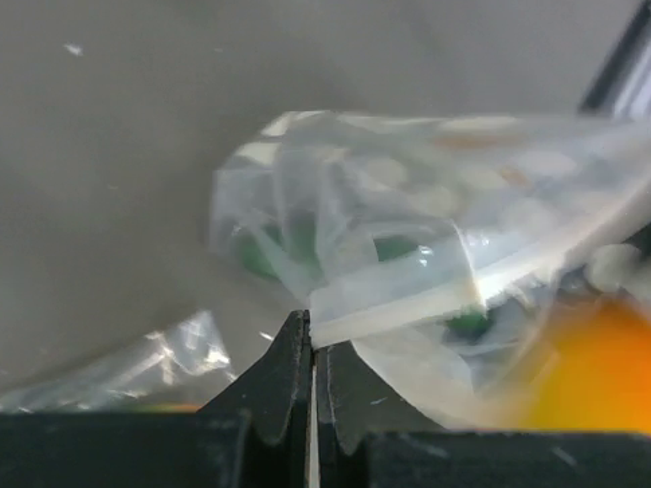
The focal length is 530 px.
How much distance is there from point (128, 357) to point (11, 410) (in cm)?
5.6

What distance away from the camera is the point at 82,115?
25.8 cm

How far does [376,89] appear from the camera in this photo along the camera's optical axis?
14.31 inches

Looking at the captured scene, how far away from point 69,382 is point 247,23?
0.725ft

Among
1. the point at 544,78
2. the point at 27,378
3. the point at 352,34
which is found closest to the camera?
the point at 27,378

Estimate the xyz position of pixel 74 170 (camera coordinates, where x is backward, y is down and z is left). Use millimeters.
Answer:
(-255, -36, 124)

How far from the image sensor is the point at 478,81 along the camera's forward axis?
422 mm

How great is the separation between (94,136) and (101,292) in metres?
0.079

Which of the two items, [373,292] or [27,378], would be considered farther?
[27,378]

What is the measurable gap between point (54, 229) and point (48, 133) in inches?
1.84

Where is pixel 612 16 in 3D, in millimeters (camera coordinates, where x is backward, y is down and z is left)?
(-535, -228, -288)

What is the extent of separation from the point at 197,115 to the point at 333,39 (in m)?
0.111

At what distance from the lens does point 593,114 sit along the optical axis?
0.517 meters

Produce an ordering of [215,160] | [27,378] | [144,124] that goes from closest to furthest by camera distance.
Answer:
[27,378] < [144,124] < [215,160]

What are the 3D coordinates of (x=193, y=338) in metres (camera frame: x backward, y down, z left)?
(-0.282, 0.051, 0.072)

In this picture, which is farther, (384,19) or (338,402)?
(384,19)

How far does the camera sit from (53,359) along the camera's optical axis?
0.248m

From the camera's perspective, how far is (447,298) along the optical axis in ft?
0.276

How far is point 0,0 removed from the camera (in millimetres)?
239

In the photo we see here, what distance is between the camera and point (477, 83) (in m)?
0.421

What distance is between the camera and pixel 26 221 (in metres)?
0.243

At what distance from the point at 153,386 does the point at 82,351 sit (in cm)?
4.0

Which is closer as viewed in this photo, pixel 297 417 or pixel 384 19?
pixel 297 417
